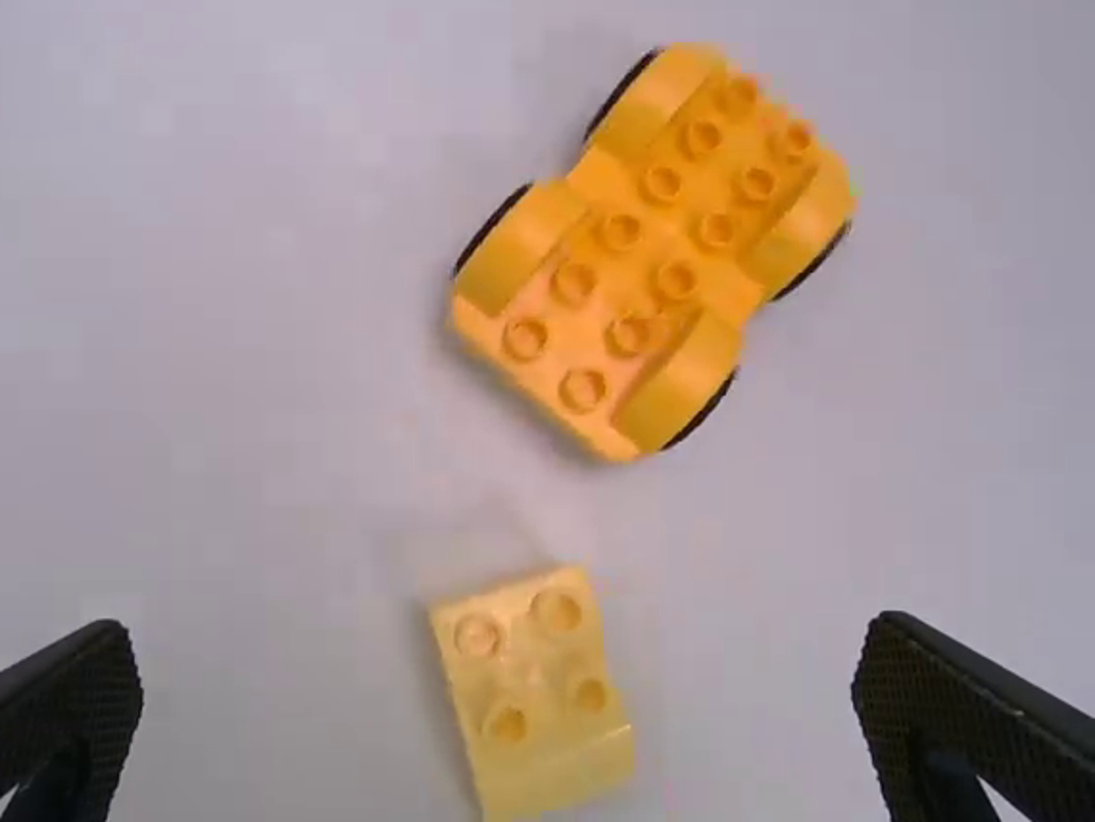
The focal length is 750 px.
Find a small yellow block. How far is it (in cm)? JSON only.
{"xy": [533, 692], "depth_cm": 14.6}
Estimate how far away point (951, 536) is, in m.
0.188
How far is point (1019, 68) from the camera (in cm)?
22.2
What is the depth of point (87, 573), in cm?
15.1
